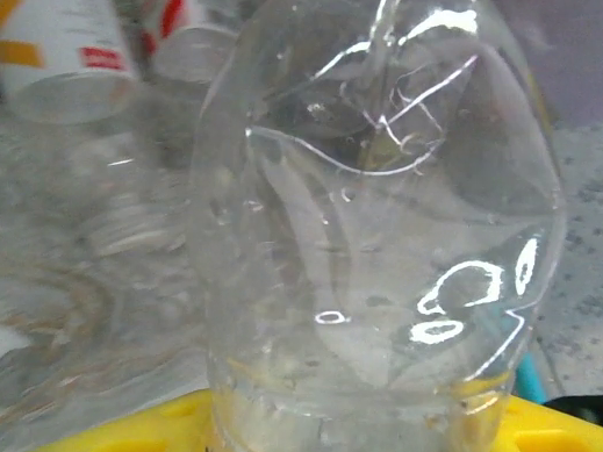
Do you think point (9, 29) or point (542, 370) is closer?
point (9, 29)

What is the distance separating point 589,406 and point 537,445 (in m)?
0.487

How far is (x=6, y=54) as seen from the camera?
0.230 m

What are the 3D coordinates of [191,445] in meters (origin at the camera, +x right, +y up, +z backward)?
(-0.017, -0.034, -0.070)

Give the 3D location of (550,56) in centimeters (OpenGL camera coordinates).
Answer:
(14.9, 10.2, -26.6)

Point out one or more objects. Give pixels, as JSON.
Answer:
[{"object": "clear bottle", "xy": [381, 252]}]

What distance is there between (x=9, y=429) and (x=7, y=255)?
8.6 centimetres

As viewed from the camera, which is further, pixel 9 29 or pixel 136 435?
pixel 9 29

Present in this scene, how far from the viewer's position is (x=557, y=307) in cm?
71.5

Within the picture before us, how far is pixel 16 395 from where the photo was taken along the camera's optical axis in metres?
0.225

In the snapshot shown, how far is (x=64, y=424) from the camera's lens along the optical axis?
234 mm

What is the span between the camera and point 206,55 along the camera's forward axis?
0.322 metres

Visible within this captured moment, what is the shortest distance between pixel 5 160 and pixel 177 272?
0.375 feet

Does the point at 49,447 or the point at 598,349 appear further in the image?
the point at 598,349

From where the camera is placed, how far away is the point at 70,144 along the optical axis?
28.4cm

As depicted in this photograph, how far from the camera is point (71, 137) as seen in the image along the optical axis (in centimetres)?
28.6

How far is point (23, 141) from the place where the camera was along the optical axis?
0.874 ft

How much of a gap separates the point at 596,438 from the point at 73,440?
0.079 metres
